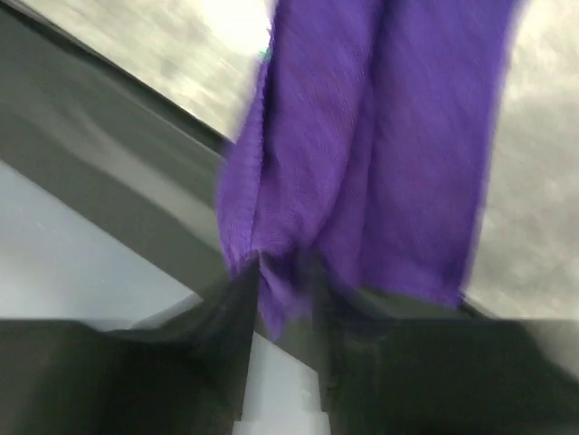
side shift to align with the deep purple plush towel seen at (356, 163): 4cm right
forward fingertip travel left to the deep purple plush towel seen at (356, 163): 6cm
